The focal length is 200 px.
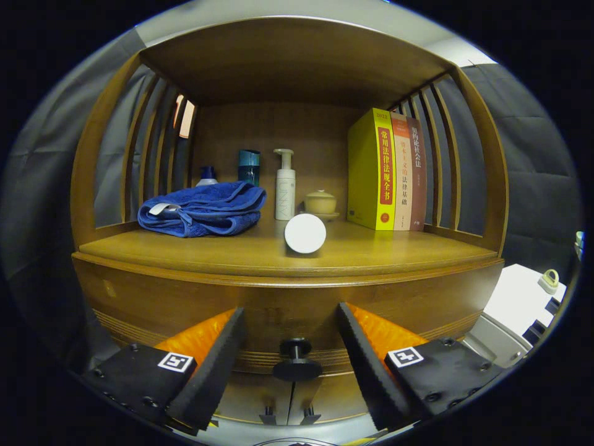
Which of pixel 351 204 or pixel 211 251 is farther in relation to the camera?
pixel 351 204

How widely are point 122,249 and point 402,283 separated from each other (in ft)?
1.00

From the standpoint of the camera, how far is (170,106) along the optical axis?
13.66 inches

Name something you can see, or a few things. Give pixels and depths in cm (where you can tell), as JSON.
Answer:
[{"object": "small dark knob", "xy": [296, 361]}, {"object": "dark blue bottle", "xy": [207, 176], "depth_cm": 49.2}, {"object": "small tan lidded pot", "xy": [320, 203], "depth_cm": 47.5}, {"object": "folded blue towel", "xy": [204, 209], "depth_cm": 27.1}, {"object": "drawer", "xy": [166, 297], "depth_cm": 14.6}, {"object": "white pump bottle", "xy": [284, 185], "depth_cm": 51.2}]

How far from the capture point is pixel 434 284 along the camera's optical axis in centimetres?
16.2

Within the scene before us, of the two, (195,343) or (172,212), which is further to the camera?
(172,212)

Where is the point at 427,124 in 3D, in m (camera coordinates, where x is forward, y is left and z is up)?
(0.337, -0.298, 0.260)

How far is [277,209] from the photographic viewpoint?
1.731 feet

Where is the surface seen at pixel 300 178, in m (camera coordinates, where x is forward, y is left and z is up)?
(0.562, -0.010, 0.144)

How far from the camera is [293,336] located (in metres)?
0.15

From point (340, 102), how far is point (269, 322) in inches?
26.09

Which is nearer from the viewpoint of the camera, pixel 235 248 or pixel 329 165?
pixel 235 248

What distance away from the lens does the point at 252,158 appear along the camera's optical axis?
0.48 metres

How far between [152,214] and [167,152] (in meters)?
0.26

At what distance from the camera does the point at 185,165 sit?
0.51 metres

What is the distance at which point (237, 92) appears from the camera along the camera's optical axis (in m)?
0.45

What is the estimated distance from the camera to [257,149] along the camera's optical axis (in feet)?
1.79

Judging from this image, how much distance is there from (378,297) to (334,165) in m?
0.48
